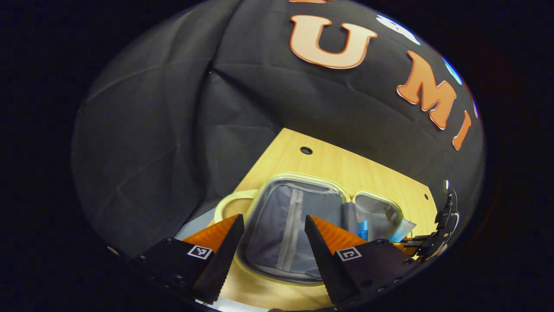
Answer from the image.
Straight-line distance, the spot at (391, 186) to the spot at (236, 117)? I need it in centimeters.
86.6 centimeters.
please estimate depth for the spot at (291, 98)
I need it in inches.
21.9 inches.
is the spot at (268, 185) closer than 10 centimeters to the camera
No.
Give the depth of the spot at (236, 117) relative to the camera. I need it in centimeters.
64.9 centimeters.
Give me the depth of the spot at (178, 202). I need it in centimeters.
66.9 centimeters.
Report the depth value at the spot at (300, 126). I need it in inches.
25.9 inches.
